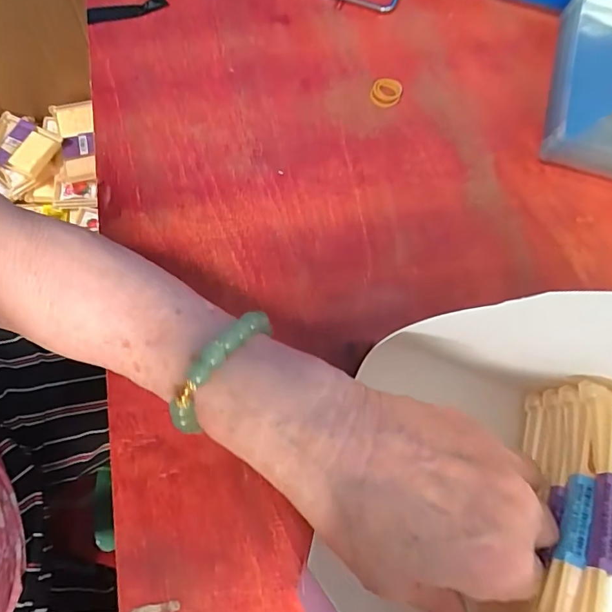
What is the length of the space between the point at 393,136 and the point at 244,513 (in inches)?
10.78

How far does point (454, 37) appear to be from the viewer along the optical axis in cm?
38.2

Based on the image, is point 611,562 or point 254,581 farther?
point 254,581

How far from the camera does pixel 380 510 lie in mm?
174

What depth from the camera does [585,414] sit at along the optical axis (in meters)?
0.236

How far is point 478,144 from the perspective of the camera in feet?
1.152

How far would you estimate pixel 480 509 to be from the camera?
6.92 inches

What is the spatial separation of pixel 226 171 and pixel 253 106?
0.210 feet

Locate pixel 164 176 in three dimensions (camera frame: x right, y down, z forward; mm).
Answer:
(-100, -91, 303)

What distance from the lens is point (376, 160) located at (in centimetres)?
33.3

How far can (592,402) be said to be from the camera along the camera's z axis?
233 mm

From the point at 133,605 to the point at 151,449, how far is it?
2.95 inches

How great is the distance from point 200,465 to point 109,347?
0.097m

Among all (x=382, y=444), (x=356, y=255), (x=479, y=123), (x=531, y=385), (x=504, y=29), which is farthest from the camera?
(x=504, y=29)

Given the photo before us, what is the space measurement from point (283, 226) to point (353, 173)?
6.6 cm

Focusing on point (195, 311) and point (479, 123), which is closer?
point (195, 311)

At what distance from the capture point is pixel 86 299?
0.194 meters

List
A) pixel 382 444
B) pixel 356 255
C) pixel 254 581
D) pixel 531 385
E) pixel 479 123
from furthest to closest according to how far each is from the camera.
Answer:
pixel 479 123
pixel 356 255
pixel 531 385
pixel 254 581
pixel 382 444

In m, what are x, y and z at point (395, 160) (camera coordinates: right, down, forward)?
(0.062, -0.106, 0.337)

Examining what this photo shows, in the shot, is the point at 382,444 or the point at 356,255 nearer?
the point at 382,444

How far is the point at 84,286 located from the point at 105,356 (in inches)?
1.32

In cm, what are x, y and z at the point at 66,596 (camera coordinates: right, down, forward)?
(-22.1, 26.6, 39.8)

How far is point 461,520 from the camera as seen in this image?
0.174 metres
